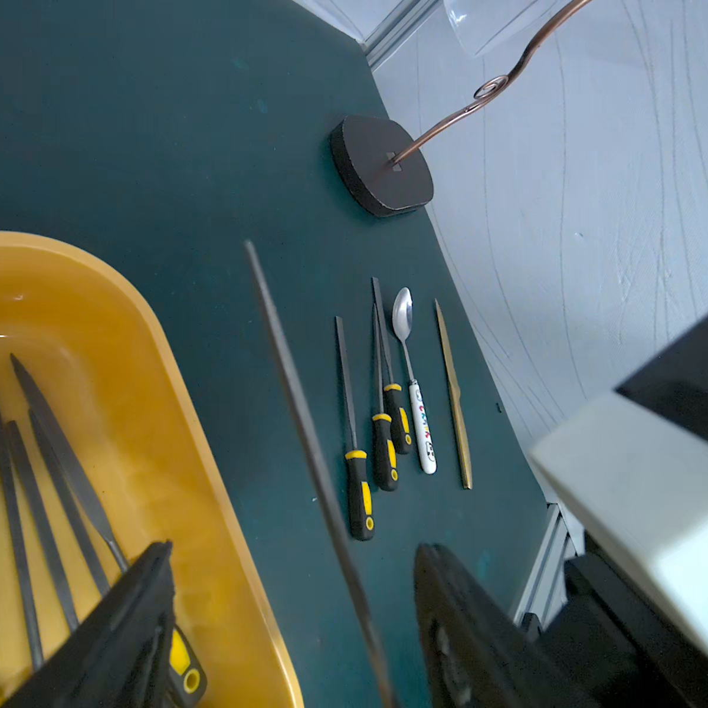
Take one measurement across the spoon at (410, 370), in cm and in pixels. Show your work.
Physical size ≈ 17.2 cm
Opposite edges: (399, 292), (426, 472)
Apparent size = √((426 − 399)² + (472 − 292)²) = 182 px
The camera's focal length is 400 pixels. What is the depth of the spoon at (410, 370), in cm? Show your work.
Depth = focal length × physical size ÷ apparent size = 400 × 17.2 ÷ 182 = 37.8 cm
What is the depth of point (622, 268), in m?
0.484
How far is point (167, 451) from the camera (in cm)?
17.3
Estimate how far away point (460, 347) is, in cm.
52.5
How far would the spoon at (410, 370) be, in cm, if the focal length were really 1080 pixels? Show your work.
Depth = focal length × physical size ÷ apparent size = 1080 × 17.2 ÷ 182 = 102.1 cm
